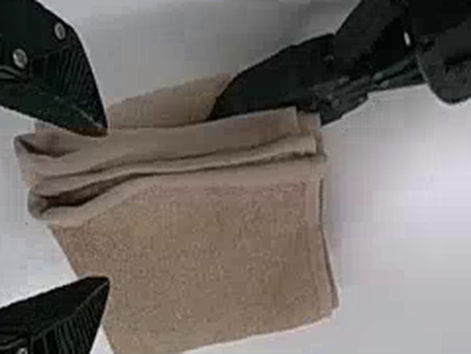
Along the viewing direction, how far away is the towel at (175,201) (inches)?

10.2 inches

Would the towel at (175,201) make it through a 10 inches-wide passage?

yes

